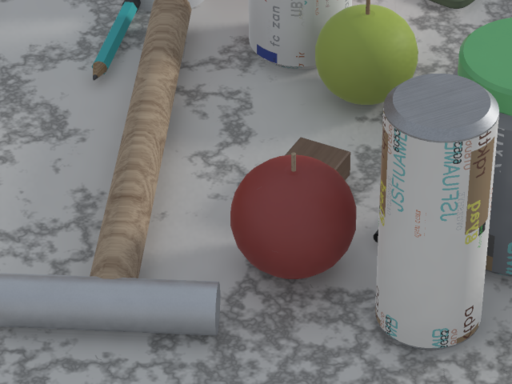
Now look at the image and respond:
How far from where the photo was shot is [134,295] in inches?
34.37

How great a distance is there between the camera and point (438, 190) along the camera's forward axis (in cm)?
81.0

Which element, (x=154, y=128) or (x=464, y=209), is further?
(x=154, y=128)

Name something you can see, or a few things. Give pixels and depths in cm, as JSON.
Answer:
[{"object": "pencil", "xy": [114, 38], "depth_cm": 109.0}, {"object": "can", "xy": [434, 209], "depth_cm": 81.7}]

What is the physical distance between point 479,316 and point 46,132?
0.29m

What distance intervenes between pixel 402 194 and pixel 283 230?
84 millimetres

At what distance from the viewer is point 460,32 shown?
43.67 inches

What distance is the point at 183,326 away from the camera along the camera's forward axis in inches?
34.39

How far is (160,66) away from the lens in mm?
1036

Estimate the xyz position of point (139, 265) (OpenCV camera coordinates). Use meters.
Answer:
(-0.060, 0.038, 0.907)

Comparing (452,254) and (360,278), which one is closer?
(452,254)

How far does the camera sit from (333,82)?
3.363 feet

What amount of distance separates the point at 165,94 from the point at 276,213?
0.16 metres

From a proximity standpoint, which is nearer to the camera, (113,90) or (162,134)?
(162,134)

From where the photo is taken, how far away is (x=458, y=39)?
3.617 ft

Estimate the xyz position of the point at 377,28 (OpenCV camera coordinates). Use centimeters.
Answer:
(6.9, -9.4, 101.3)

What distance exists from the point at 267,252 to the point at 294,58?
20.9 cm

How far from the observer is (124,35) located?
1100mm
